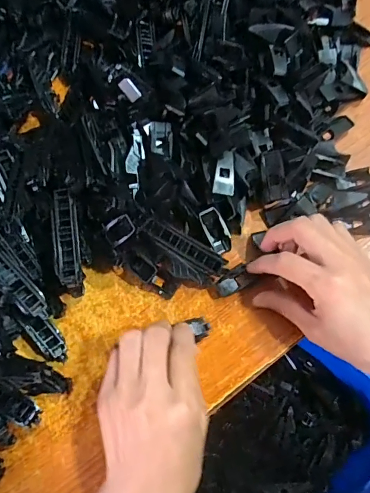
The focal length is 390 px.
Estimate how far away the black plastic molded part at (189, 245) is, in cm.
31.7
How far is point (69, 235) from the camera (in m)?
0.297
